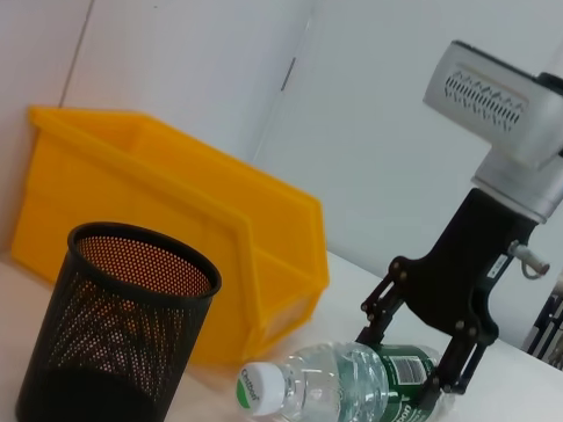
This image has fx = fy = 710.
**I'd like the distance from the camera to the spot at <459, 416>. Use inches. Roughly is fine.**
23 in

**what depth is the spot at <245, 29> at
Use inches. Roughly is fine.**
29 in

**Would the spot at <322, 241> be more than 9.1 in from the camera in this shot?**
yes

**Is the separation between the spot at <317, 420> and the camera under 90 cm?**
yes

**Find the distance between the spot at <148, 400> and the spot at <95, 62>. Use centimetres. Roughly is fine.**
29 cm

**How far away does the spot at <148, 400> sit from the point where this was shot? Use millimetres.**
370 mm

